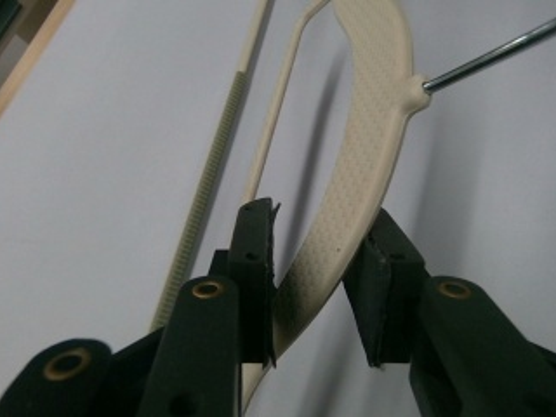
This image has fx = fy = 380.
Give me the depth of point (61,46). Report lengths in mm. Answer: 321 mm
What distance is point (155,153) from the camera at, in mm? Answer: 214 mm
Find the depth of point (348,228). Report lengths in mm. Answer: 81 mm
